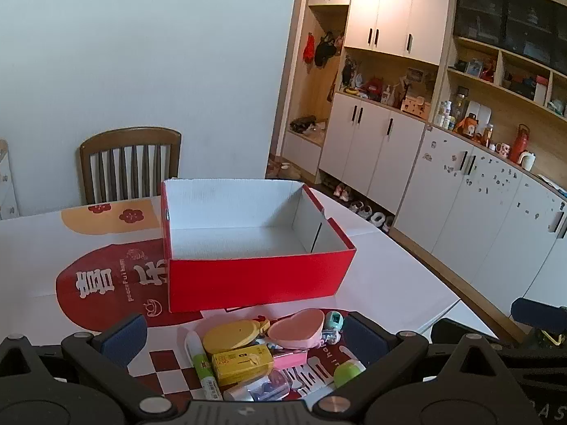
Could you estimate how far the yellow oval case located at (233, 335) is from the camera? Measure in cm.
about 37.8 centimetres
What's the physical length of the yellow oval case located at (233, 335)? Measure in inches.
about 3.4 inches
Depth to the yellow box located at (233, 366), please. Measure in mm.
about 335 millimetres
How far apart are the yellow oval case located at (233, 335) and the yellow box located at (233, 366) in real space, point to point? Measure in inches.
about 2.0 inches
